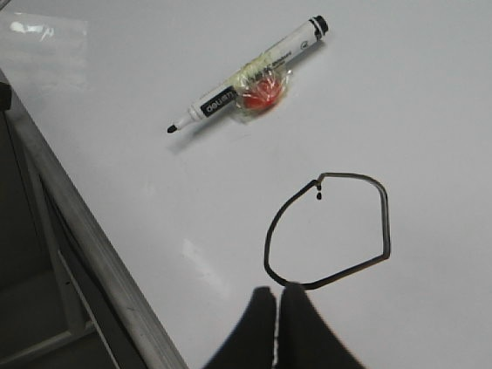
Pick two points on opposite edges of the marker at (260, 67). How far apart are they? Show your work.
Actual span ≈ 14.1 cm
Endpoints: (169, 132), (325, 22)
Span in pixels = √((325 − 169)² + (132 − 22)²) = 191 px
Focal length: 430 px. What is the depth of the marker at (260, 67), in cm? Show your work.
Depth = focal length × actual span / span in pixels = 430 × 14.1 / 191 = 31.7 cm
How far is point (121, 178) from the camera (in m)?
0.347
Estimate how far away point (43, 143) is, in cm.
39.9
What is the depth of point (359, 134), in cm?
28.6
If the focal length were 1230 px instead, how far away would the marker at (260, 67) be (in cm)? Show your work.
Depth = focal length × actual span / span in pixels = 1230 × 14.1 / 191 = 90.8 cm
